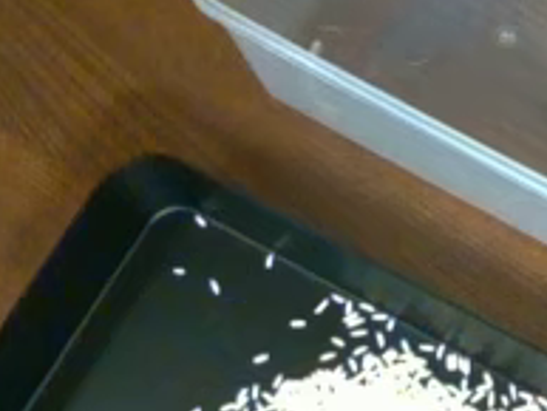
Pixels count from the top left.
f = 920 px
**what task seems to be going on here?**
maybe moving small white pieces between containers

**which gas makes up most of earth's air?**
nitrogen makes up most of it, about 78 percent.

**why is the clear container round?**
it isn't, its side is straight

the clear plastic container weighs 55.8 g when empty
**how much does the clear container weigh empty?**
55.8 g

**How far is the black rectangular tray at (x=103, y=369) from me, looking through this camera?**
0.404 m

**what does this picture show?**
a black tray with a pile of small white grain-like pieces sits on a brown wooden surface next to a clear plastic container.

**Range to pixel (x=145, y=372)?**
0.401 m

